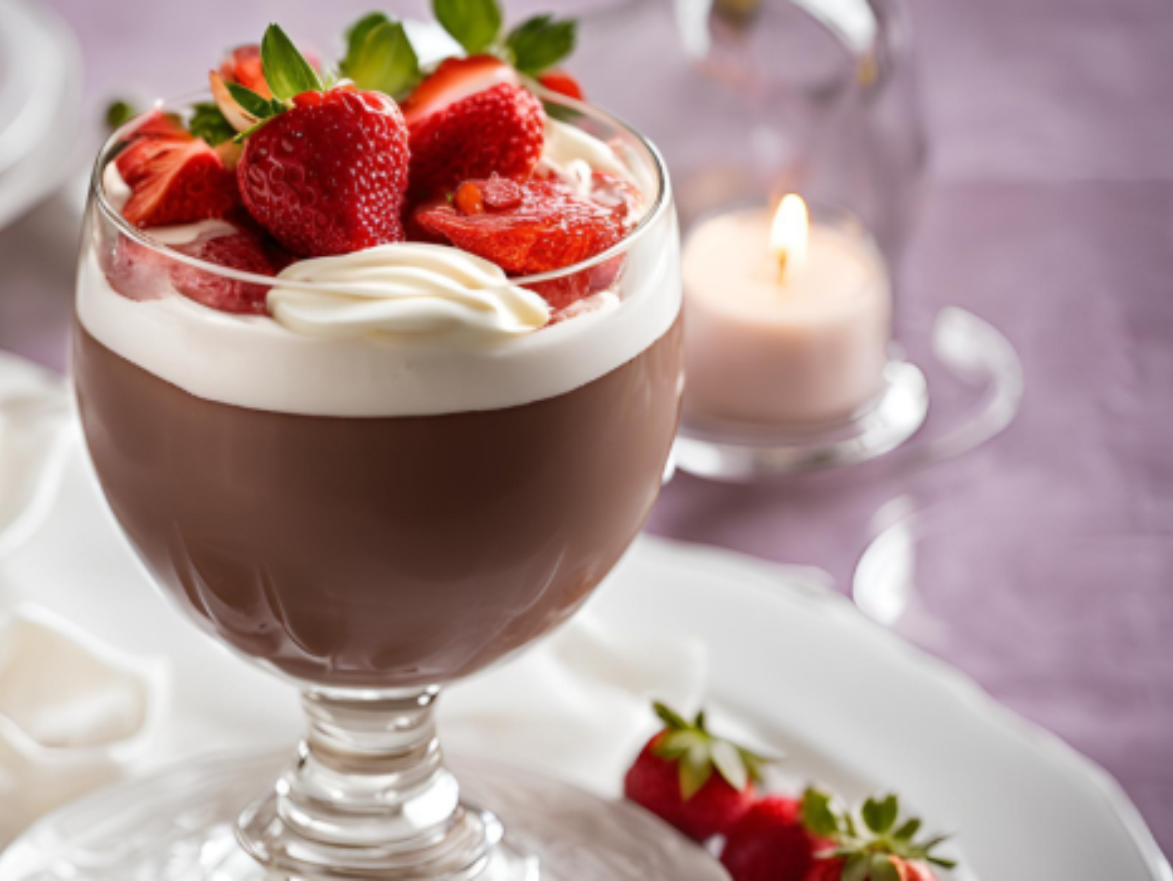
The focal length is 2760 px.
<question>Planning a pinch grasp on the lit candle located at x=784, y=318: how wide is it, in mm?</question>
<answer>I'd put it at 48 mm.</answer>
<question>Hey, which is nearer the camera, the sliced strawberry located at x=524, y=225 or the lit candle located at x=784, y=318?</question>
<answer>Going with the sliced strawberry.</answer>
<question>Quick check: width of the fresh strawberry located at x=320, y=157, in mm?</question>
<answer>26 mm or so.</answer>
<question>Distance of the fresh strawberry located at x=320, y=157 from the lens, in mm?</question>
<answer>The camera is 396 mm from the fresh strawberry located at x=320, y=157.</answer>
